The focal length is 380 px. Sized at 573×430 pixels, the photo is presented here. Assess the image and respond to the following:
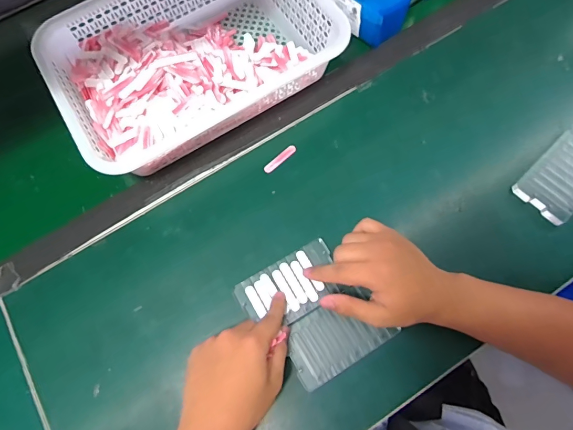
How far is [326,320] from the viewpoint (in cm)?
42.2

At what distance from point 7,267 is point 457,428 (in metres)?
0.593

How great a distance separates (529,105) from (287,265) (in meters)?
0.388

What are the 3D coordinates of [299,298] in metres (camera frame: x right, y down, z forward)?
(0.014, 0.095, 0.429)

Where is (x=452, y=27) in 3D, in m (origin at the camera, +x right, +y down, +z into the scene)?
(0.243, -0.275, 0.560)

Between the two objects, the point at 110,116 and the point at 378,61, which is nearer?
the point at 110,116

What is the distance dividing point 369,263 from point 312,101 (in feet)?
0.849

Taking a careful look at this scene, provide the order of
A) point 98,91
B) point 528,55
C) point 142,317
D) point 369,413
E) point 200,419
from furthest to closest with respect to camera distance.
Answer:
1. point 528,55
2. point 98,91
3. point 142,317
4. point 369,413
5. point 200,419

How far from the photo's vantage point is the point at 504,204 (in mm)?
473

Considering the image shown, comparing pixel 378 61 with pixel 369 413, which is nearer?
pixel 369 413

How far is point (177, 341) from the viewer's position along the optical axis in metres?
0.428

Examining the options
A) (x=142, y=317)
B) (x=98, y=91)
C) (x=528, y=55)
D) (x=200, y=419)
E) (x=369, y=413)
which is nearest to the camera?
(x=200, y=419)

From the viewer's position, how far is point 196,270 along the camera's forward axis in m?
0.447

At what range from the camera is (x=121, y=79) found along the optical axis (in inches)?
19.35

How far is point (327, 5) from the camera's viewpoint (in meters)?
0.485

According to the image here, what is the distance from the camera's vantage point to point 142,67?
19.42 inches

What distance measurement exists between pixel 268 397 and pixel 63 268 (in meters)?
0.301

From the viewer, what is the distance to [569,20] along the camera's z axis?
1.904ft

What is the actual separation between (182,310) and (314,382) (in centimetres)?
16.9

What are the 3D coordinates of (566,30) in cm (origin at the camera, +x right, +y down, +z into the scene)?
(41.3, -27.2, 56.6)

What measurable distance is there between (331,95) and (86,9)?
1.169ft

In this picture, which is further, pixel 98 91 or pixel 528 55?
pixel 528 55

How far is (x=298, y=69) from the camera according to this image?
0.517m
